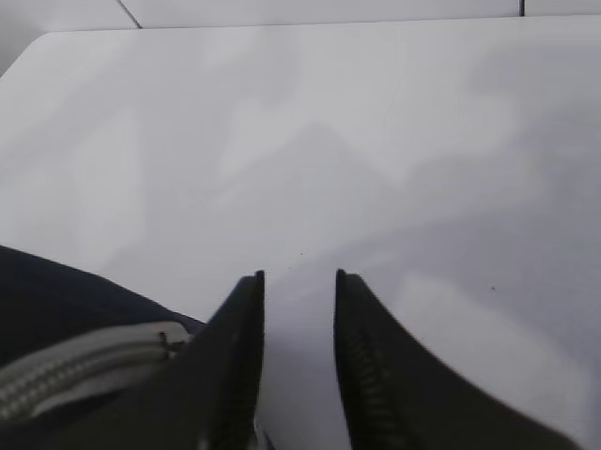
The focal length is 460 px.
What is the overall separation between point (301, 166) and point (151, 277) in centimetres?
13.9

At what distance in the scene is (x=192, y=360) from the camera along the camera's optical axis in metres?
0.079

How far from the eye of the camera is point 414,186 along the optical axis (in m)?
0.299

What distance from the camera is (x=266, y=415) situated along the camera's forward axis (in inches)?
10.21

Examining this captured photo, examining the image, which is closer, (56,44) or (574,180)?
(574,180)

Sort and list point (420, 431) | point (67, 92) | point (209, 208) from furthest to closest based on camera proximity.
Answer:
1. point (67, 92)
2. point (209, 208)
3. point (420, 431)

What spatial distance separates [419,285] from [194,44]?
35.8 cm

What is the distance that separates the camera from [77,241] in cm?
39.4

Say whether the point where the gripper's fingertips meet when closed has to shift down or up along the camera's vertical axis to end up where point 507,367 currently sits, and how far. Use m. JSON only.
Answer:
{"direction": "down", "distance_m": 0.052}

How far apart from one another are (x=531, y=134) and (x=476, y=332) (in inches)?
5.10

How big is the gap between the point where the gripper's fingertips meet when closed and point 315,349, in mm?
158

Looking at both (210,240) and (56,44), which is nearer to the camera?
(210,240)

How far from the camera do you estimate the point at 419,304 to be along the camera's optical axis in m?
0.258

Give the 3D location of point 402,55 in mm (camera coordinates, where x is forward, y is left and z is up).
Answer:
(364, -78, 120)

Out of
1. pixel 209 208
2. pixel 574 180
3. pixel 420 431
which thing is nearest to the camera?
pixel 420 431

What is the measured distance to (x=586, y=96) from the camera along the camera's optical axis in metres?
0.283

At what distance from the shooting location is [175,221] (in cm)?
36.6

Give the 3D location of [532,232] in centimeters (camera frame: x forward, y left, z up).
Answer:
(25.4, -12.6, -1.4)

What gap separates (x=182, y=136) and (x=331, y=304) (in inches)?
8.77

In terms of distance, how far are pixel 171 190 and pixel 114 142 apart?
109mm

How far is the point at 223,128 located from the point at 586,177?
0.274m

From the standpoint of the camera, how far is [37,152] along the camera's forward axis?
0.494 meters

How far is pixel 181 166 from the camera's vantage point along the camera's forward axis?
396 millimetres

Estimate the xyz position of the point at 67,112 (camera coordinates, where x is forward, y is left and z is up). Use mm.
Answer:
(515, 261, 106)

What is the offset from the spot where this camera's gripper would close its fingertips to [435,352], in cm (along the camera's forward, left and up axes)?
(12.1, -7.0, -5.0)

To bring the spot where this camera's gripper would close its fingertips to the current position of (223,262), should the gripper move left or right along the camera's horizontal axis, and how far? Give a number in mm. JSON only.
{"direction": "left", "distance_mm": 55}

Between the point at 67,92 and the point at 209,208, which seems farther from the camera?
the point at 67,92
